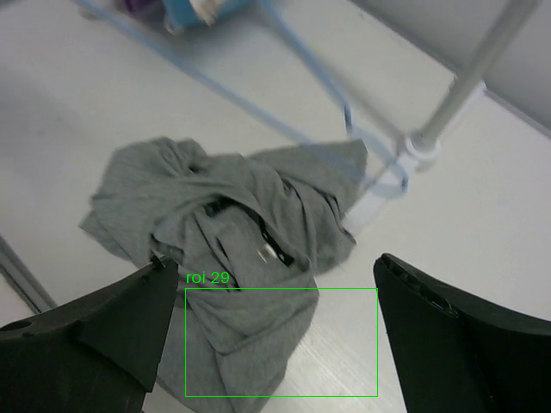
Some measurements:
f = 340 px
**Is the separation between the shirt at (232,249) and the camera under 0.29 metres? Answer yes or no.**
no

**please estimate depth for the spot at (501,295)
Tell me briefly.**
I'd say 0.442 metres.

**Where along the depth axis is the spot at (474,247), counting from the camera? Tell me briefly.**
Close to 0.466 metres.

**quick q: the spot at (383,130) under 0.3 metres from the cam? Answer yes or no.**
no

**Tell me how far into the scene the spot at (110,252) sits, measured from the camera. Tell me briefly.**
The spot at (110,252) sits about 0.417 metres away.

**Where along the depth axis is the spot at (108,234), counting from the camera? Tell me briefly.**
0.394 metres from the camera.

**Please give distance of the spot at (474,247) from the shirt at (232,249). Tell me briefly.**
roughly 0.338 metres

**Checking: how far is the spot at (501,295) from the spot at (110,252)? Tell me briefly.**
0.506 metres

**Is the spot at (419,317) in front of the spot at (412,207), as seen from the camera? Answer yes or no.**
yes

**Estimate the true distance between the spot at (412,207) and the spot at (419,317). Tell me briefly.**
~0.409 metres

